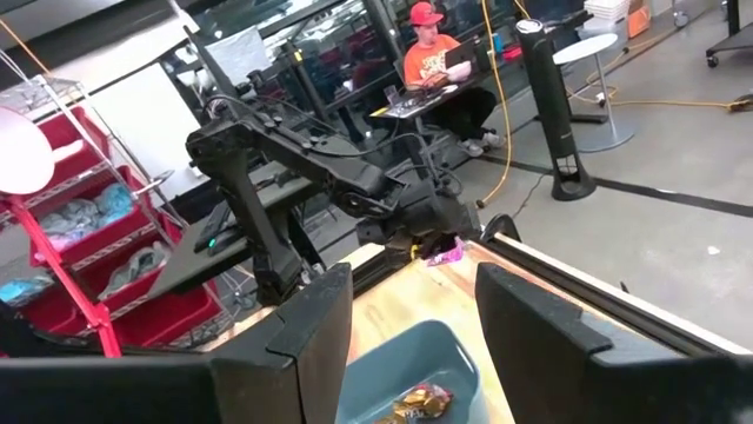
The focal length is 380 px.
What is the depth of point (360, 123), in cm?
368.7
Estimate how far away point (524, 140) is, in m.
3.336
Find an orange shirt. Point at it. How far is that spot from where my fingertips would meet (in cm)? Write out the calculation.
Where the fingertips would meet: pixel (421, 276), depth ≈ 10.9 cm
Orange shirt: pixel (425, 58), depth ≈ 306.7 cm
Forward = object depth − fingertip depth = 306.7 − 10.9 = 295.8 cm
Right of the fingertips ≈ 32.1 cm
Down from the fingertips ≈ -125.9 cm
Total distance = √(forward² + right² + down²) = √(295.8² + 32.1² + (-125.9)²) = 323.1 cm
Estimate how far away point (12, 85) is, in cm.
273.0
